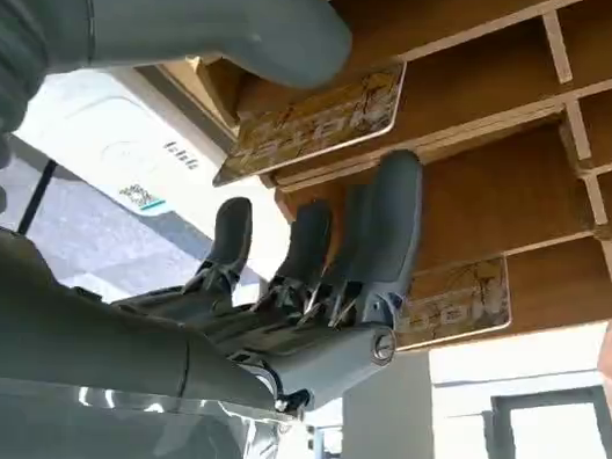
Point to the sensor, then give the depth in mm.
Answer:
(113, 152), 281 mm

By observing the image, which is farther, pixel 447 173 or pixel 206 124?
pixel 206 124

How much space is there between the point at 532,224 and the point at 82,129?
0.731 ft

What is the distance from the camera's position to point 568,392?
3108mm

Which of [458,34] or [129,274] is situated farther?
[129,274]

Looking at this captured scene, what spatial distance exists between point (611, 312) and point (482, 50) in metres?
0.100

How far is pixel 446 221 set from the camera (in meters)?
0.191

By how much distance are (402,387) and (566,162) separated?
0.999 metres

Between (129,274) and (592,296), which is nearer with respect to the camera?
(592,296)

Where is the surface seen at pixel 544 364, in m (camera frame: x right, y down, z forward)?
(1.418, 0.806, 2.881)

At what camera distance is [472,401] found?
3.194 metres

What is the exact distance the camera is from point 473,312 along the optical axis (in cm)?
15.6

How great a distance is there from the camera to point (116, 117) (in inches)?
10.18

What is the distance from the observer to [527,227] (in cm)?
17.0

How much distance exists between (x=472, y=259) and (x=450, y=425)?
3442 mm

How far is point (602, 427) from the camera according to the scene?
2953 millimetres

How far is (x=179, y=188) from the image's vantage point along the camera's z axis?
1.007 ft

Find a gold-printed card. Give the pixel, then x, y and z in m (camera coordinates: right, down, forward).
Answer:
(315,122), at (0.003, -0.030, 0.139)

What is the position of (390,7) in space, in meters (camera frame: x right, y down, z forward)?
(0.026, -0.069, 0.153)
